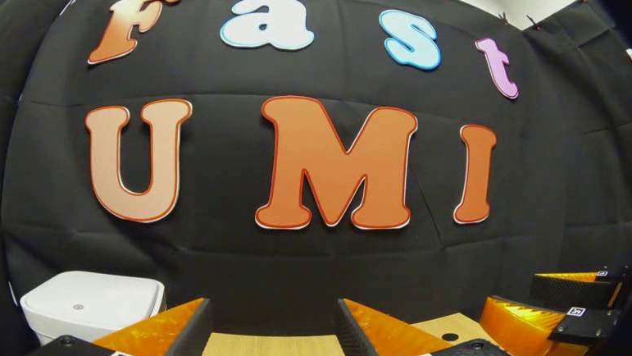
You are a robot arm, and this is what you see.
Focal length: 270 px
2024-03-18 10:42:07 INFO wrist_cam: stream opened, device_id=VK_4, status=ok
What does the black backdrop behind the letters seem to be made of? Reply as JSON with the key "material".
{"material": "fabric"}
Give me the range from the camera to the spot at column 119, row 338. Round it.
0.07 m
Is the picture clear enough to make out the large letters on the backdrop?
Yes, the large letters are clear enough to make out easily.
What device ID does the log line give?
The log line gives the device ID as VK_4.
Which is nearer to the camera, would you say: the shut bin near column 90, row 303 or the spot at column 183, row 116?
The shut bin near column 90, row 303
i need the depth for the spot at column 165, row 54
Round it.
0.54 m
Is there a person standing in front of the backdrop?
No, nobody is visible.
